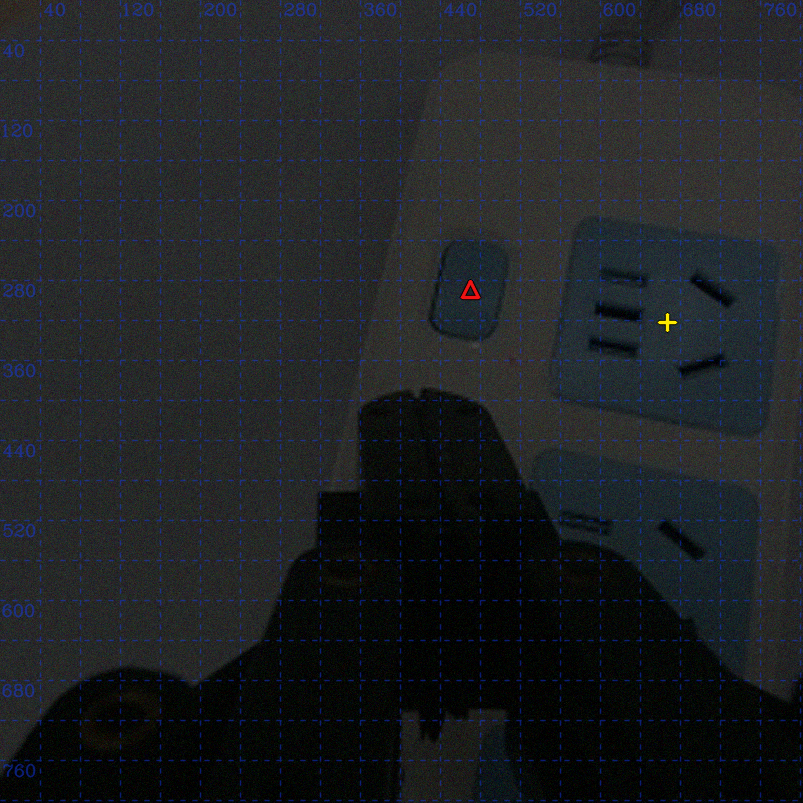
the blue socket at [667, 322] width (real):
0.034 metres
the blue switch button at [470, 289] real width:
0.011 metres
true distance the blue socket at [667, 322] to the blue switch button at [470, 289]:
0.033 metres
